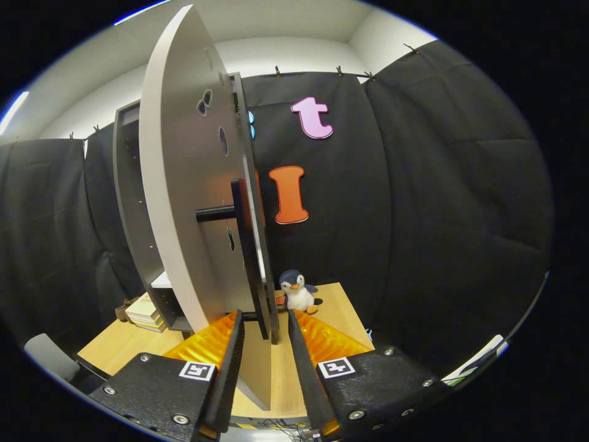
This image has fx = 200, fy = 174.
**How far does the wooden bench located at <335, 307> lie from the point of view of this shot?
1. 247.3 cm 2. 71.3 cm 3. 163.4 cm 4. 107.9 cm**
2

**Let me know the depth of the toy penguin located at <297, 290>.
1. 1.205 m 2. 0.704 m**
2

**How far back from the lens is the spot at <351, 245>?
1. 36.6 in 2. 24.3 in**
1

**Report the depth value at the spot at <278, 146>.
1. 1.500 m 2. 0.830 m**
2

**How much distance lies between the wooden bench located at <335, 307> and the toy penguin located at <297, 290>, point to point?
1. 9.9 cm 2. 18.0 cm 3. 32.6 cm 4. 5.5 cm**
2

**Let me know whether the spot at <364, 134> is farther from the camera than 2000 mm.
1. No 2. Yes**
1

